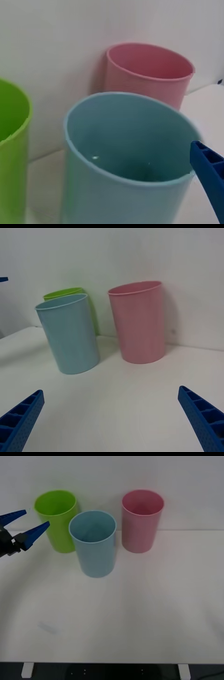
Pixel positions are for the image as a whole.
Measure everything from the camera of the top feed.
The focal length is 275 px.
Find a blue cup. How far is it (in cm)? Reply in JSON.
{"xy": [124, 185], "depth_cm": 25.4}
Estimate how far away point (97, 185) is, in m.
0.267
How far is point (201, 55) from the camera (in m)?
0.788
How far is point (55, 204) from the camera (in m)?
0.477
